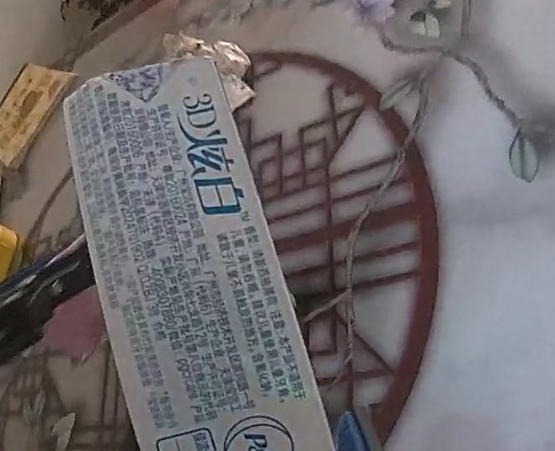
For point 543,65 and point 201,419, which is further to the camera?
point 543,65

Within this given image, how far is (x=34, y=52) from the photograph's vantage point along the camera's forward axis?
0.906 metres

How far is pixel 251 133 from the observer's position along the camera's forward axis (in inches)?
14.80

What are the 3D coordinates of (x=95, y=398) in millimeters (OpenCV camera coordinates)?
(-132, 123, 343)

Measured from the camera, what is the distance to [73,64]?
0.672 meters

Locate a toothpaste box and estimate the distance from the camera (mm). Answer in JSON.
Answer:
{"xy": [215, 367], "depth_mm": 99}

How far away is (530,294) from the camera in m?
0.218

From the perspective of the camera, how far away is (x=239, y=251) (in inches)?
4.18

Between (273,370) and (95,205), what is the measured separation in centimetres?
5.2

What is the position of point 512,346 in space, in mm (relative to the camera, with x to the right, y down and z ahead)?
(107, 51, 212)

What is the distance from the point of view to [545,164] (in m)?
0.242

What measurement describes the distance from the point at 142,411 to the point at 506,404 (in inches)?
6.71

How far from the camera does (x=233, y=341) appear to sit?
0.101 metres

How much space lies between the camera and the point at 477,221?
24.9cm

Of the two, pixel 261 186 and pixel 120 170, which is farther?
pixel 261 186

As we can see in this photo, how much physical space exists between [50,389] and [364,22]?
0.380 meters

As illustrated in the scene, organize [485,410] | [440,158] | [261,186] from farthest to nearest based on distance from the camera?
[261,186] > [440,158] > [485,410]

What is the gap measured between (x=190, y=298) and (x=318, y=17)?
0.354 meters
